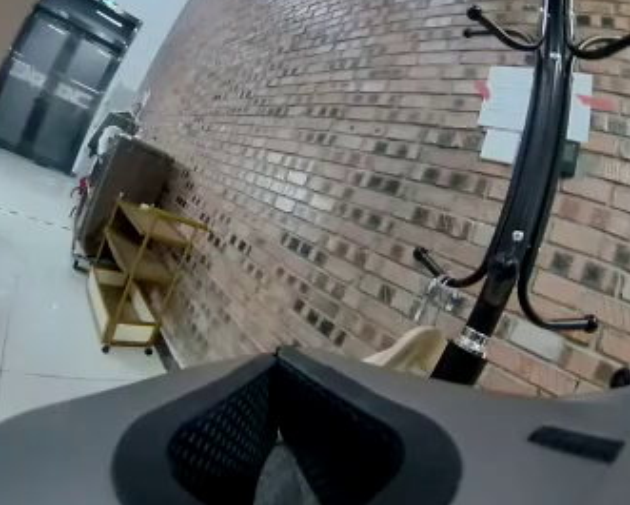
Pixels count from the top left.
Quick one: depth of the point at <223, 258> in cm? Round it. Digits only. 123
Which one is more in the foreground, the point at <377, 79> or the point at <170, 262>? point at <377, 79>
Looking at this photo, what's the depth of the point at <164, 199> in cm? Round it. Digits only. 176
